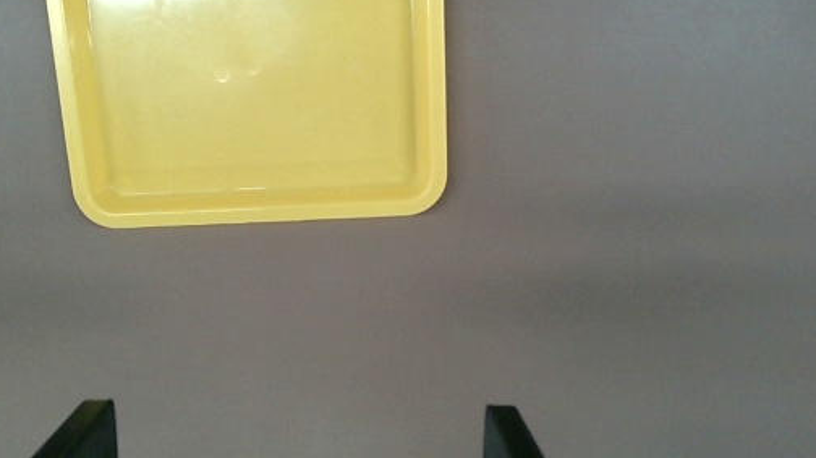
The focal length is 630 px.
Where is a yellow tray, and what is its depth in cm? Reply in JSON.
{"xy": [251, 52], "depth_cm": 55.6}
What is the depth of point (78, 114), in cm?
54.6
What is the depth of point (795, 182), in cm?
56.4
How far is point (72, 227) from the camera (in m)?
0.59
